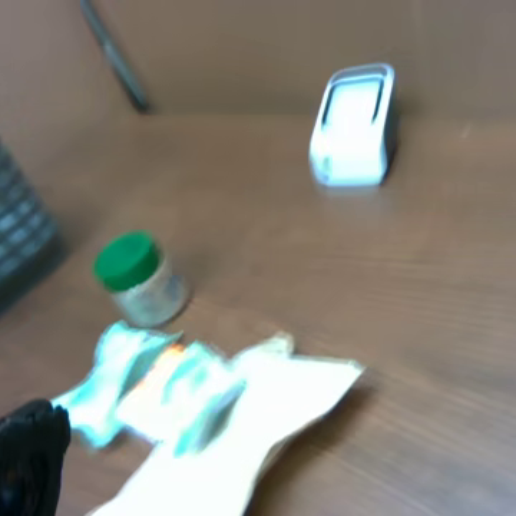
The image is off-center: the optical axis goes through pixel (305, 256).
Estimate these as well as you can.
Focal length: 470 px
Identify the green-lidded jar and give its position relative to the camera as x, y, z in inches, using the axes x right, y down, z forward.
[-6.5, 0.5, 17.4]
